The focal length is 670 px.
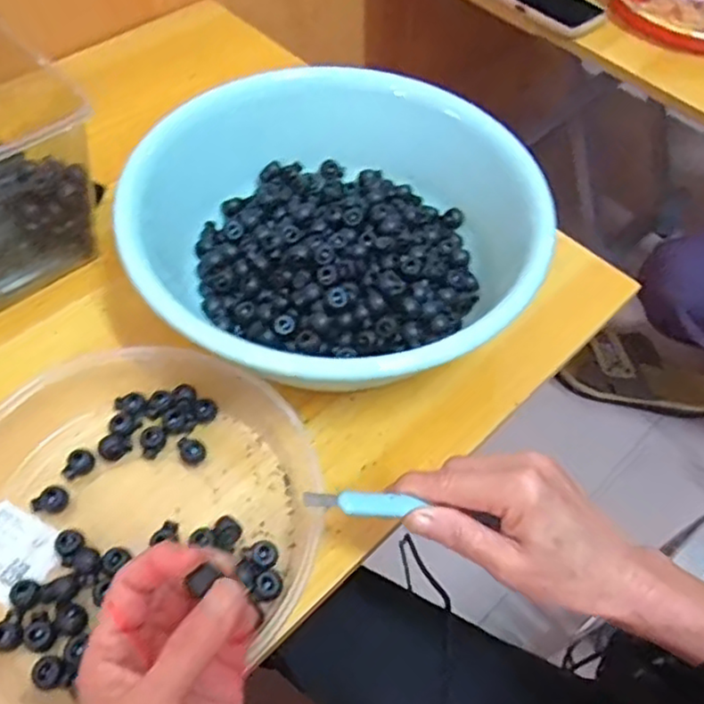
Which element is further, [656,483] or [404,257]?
[656,483]

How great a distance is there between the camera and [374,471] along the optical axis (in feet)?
1.505

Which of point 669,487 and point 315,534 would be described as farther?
point 669,487

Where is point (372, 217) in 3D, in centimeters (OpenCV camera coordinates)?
(1.7, -10.8, 53.6)

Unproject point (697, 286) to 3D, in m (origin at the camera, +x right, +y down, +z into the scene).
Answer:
(0.427, -0.081, 0.825)

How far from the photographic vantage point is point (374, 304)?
0.486m

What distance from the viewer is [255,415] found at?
47.2cm

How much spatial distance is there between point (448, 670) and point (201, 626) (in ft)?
0.883

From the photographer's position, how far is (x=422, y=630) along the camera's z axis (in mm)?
488

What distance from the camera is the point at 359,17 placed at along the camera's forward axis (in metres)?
0.971

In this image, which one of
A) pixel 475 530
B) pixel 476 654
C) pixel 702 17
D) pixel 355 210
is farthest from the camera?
pixel 702 17

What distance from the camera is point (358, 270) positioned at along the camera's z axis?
0.494 metres

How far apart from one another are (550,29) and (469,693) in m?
0.702

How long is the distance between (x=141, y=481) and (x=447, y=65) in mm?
1463

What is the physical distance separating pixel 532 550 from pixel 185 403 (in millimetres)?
249

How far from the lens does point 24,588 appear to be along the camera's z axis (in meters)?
0.398

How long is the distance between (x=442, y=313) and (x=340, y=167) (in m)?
0.186

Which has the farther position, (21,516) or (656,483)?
(656,483)

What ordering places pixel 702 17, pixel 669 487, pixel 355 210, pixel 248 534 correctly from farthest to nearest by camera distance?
1. pixel 669 487
2. pixel 702 17
3. pixel 355 210
4. pixel 248 534

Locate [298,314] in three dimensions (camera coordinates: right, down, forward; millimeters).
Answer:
(-39, -28, 489)

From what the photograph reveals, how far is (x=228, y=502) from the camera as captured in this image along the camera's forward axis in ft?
1.453

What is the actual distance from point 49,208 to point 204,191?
0.121 m

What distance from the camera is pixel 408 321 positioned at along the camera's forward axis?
482mm
